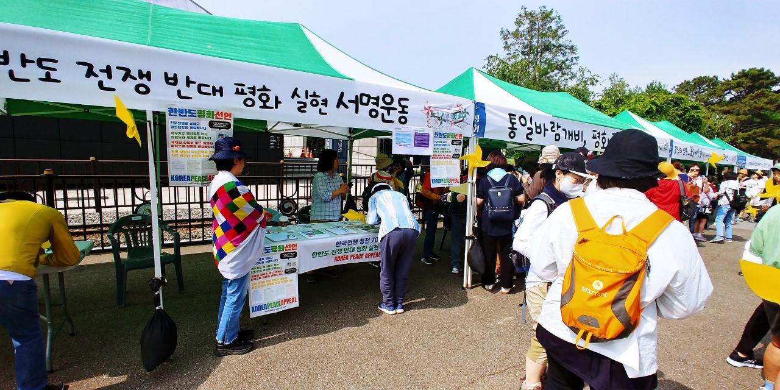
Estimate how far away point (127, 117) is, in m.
2.434
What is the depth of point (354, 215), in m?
4.332
